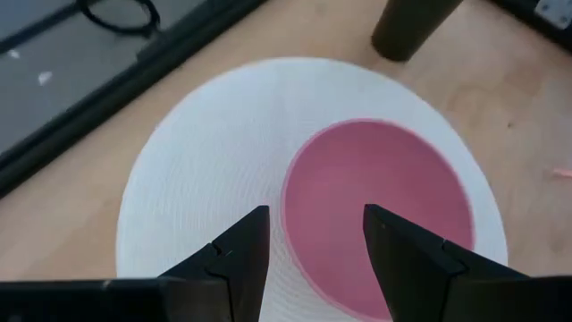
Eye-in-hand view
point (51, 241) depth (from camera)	23.4 centimeters.
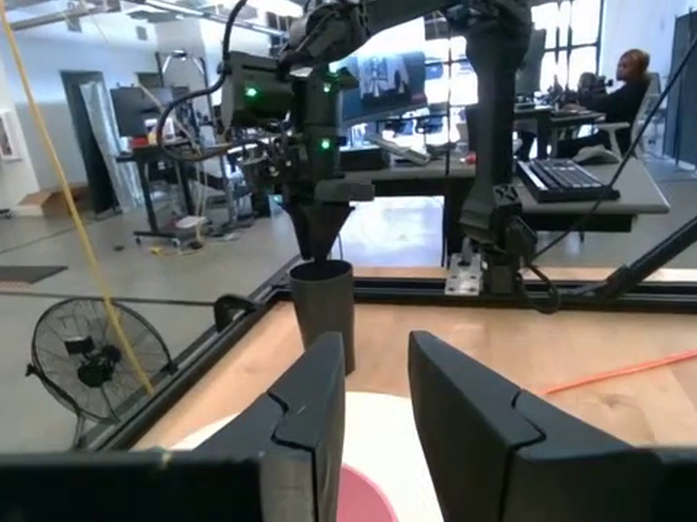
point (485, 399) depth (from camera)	7.2 centimeters.
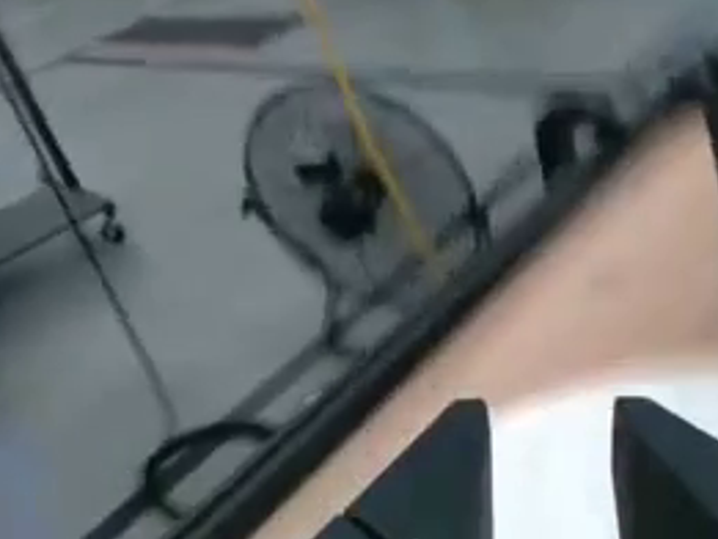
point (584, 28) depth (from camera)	350.2 centimeters.
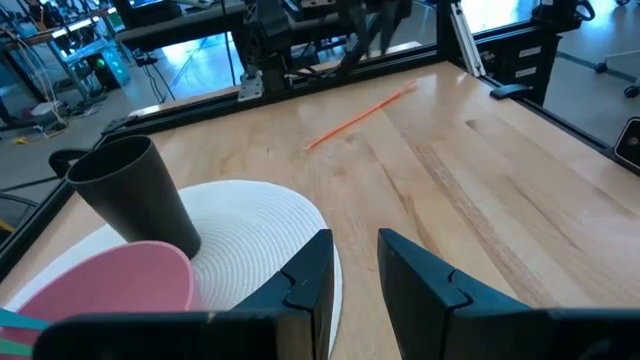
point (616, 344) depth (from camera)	3.6 centimeters.
